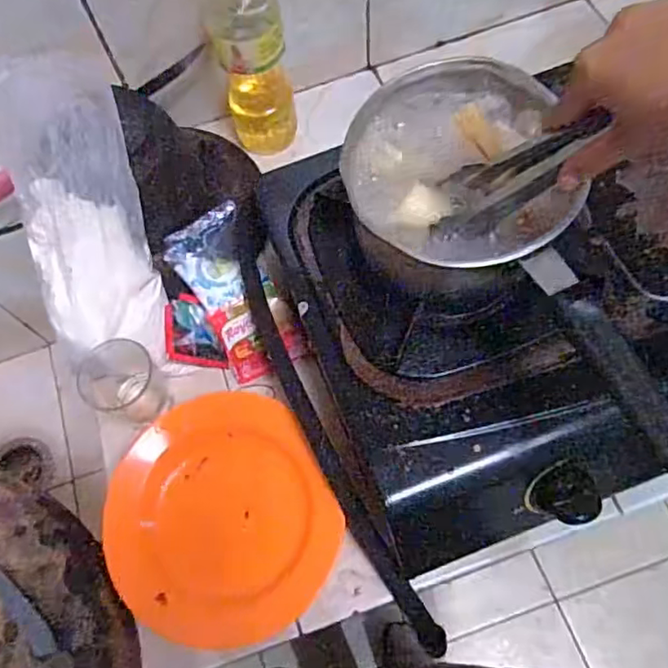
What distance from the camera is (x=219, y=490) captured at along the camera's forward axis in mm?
548

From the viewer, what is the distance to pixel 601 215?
50.1cm

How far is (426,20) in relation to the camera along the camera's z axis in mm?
734

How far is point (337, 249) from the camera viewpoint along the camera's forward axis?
49.8 centimetres

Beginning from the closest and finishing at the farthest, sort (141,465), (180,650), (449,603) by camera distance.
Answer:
(180,650) → (141,465) → (449,603)

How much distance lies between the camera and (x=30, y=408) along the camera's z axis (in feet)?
2.86

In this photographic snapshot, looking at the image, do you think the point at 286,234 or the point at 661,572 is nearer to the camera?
the point at 286,234

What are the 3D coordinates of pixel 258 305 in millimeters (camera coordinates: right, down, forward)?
(-75, -28, 566)

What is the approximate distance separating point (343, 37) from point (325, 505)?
1.762ft

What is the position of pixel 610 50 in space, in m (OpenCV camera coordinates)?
(0.125, -0.128, 0.270)

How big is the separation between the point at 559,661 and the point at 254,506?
2.959 ft

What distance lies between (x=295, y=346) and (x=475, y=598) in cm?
86.3

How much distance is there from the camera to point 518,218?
1.343 feet

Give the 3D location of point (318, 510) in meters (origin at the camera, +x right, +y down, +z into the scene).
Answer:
(-0.015, 0.158, 0.524)

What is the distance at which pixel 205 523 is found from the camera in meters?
0.53

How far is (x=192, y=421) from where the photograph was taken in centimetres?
56.4

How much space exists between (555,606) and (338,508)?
867 mm

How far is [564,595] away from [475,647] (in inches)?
8.02

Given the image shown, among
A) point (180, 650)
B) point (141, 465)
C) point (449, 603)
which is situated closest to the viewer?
point (180, 650)

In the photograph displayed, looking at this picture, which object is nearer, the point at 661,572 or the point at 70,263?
the point at 70,263

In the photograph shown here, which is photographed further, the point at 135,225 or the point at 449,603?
the point at 449,603

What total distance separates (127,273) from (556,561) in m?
1.05

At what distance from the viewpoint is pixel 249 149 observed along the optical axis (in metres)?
0.68
